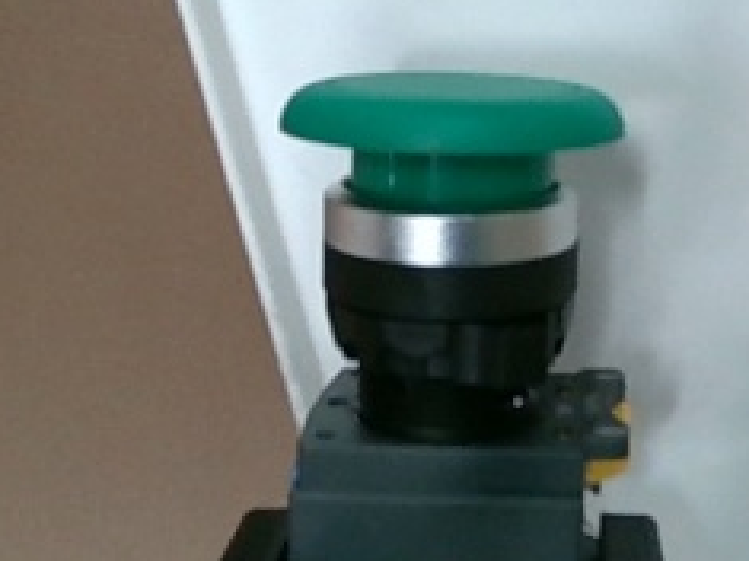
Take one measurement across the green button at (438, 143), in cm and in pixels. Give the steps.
Real span: about 3.4 cm
Edges: (313, 143), (610, 143)
Span in the image = 610 - 313 = 297 px
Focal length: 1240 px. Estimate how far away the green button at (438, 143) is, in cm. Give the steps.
Distance = focal length * real span / span in the image = 1240 * 3.4 / 297 = 14.2 cm
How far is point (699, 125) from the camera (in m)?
0.17
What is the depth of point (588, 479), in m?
0.14
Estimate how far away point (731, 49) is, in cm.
16.7
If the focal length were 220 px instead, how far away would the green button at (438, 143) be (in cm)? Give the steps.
Distance = focal length * real span / span in the image = 220 * 3.4 / 297 = 2.5 cm
